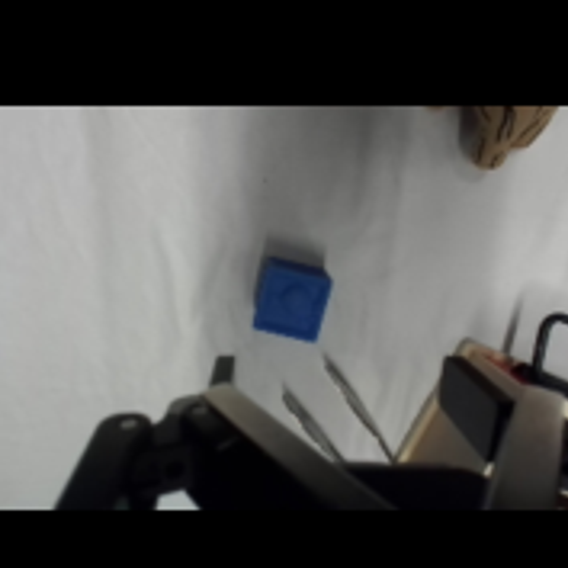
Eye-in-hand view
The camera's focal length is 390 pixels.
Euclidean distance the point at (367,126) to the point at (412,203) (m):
0.077
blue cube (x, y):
(293,296)
